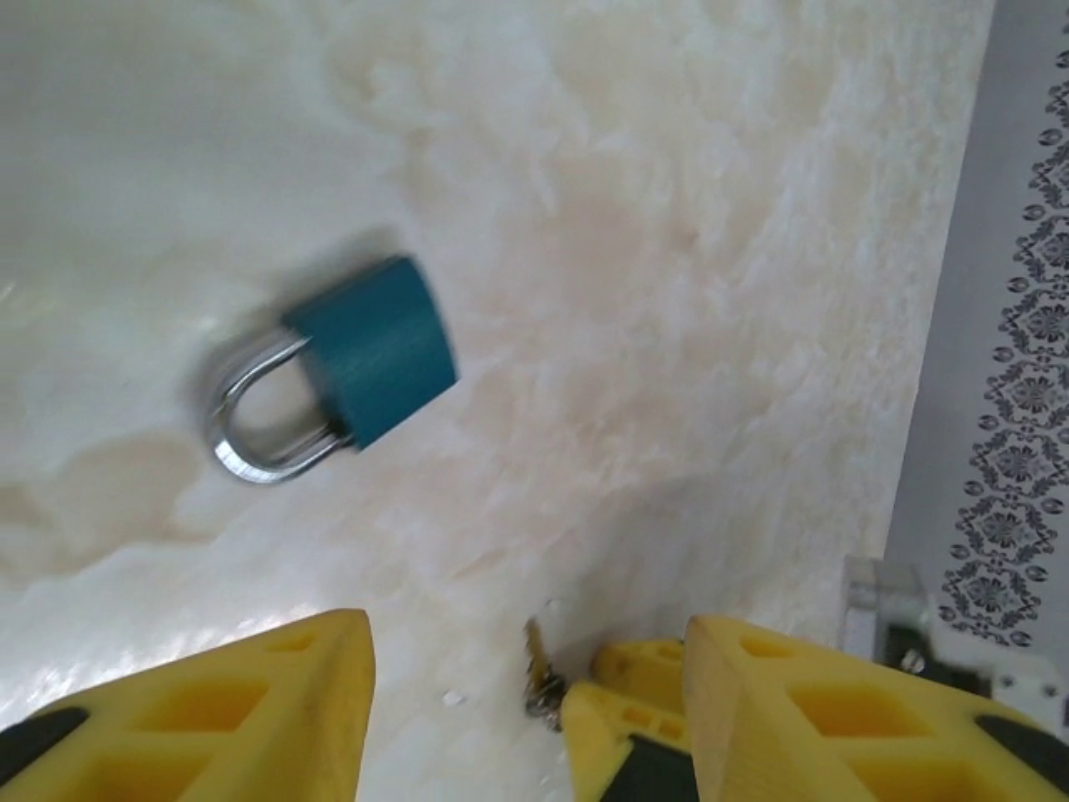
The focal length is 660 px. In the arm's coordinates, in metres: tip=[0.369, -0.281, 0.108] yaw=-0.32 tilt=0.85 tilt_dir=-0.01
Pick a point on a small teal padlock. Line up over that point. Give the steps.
Small teal padlock: pixel (369, 341)
Going straight down, the gripper lands at: (245, 493)
Error right in the picture ≈ 0.026 m
Error up in the picture ≈ 0.035 m
Picture right, in the arm's axes = (cos(yaw), sin(yaw)) = (cos(-0.32), sin(-0.32)) = (0.949, -0.315)
Picture up, in the arm's axes = (-sin(yaw), cos(yaw)) = (0.315, 0.949)
Move = error right × picture right + error up × picture up = 0.026 × (0.949, -0.315) + 0.035 × (0.315, 0.949) = (0.036, 0.025) m
Target = tip + move = (0.369, -0.281) + (0.036, 0.025) = (0.405, -0.256) m
Distance to move = √(0.036² + 0.025²) = 0.044 m
Lined up before the move (within 0.02 m)? 0.044 ≥ 0.02, so no
